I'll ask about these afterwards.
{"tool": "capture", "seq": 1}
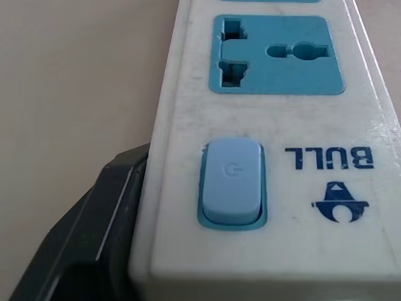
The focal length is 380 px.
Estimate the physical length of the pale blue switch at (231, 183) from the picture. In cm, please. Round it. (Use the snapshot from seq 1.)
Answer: 2
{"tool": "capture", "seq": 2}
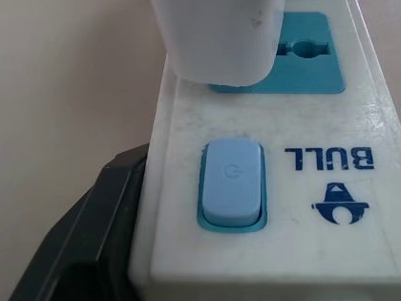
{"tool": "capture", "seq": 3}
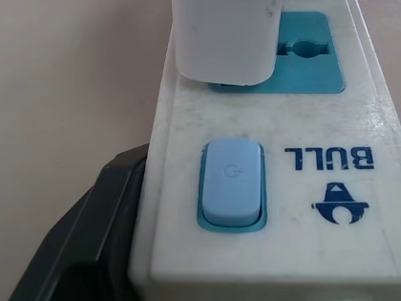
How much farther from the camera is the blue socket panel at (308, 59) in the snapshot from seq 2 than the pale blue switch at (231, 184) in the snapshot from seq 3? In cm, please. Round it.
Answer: 3
